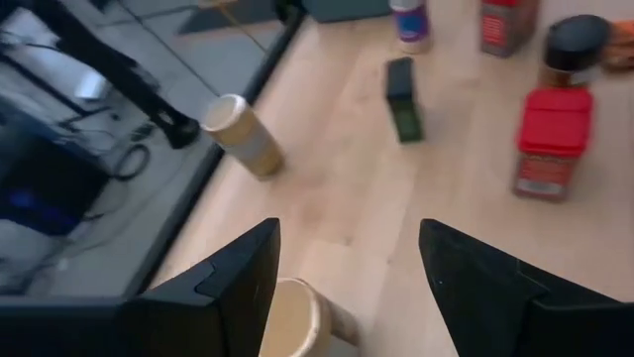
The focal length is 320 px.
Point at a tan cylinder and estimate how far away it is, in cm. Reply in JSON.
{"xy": [232, 124], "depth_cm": 36.6}
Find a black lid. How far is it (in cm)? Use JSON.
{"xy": [578, 38], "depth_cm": 25.4}
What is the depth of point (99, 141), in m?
2.502
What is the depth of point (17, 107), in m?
1.978
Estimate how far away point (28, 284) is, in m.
1.932
